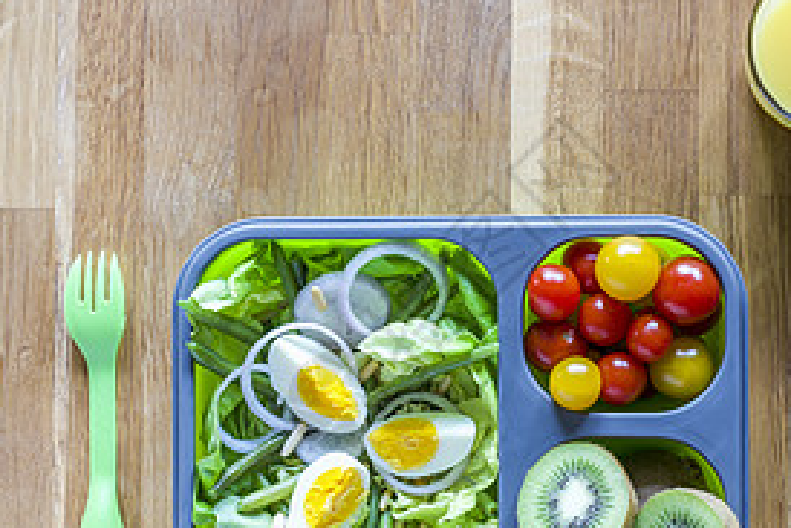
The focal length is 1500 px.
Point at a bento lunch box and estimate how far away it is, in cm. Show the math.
Location: (521, 425)
Edge pixels: (174, 454), (746, 408)
Size in the image = sqrt((746 - 174)^2 + (454 - 408)^2) = 574 px
Real size ≈ 22.7 cm
Depth = focal length * real size / size in the image = 1500 * 22.7 / 574 = 59.3 cm
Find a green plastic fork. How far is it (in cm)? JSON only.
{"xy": [102, 489], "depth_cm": 64.5}
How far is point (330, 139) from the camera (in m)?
0.650
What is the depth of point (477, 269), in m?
0.614
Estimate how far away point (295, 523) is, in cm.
59.7
